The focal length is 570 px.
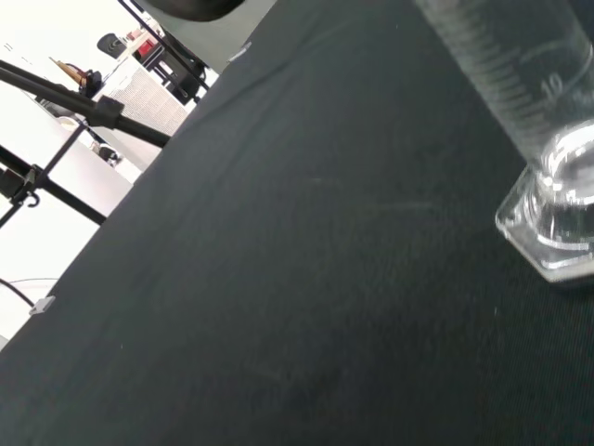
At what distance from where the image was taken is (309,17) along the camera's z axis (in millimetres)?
622

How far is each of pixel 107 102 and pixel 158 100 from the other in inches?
81.29

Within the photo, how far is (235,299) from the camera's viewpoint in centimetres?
28.3

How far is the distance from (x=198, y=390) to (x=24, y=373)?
27.4 centimetres

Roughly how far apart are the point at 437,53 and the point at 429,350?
20.0 centimetres

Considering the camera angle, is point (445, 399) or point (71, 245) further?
point (71, 245)

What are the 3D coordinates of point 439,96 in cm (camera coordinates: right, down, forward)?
(6.8, -6.2, 27.7)

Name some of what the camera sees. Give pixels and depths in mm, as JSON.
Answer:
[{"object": "cylinder", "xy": [533, 139], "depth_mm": 156}]

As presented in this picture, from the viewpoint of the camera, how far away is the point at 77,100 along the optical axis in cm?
71.0

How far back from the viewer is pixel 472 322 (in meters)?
0.17

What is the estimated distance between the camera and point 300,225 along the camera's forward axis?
0.29m

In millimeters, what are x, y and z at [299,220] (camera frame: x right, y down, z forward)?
(0, -2, 293)

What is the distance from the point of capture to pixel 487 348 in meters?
0.16

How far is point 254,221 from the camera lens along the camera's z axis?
1.098ft

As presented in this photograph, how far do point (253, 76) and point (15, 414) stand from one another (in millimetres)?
397

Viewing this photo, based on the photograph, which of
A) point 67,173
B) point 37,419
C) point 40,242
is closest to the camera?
point 37,419

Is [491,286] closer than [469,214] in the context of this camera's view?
Yes

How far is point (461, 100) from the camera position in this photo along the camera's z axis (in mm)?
259
